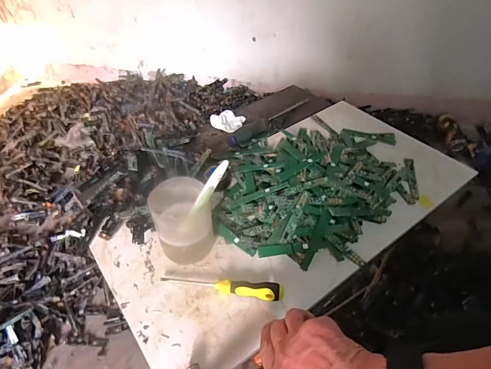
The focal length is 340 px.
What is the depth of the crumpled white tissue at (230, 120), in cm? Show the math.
Edges: (209, 120), (246, 120)
Physical span across the view ≈ 7.7 cm
Span in pixels = 246 − 209 = 37 px
Depth = focal length × physical span ÷ span in pixels = 340 × 7.7 ÷ 37 = 70.8 cm
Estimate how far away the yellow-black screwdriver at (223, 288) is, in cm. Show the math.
Edges: (161, 281), (283, 287)
Physical span across the view ≈ 15.8 cm
Span in pixels = √((283 − 161)² + (287 − 281)²) = 122 px
Depth = focal length × physical span ÷ span in pixels = 340 × 15.8 ÷ 122 = 44.0 cm
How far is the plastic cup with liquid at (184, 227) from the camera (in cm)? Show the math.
Edges: (170, 177), (196, 262)
Physical span across the view ≈ 11.9 cm
Span in pixels = √((196 − 170)² + (262 − 177)²) = 89 px
Depth = focal length × physical span ÷ span in pixels = 340 × 11.9 ÷ 89 = 45.5 cm
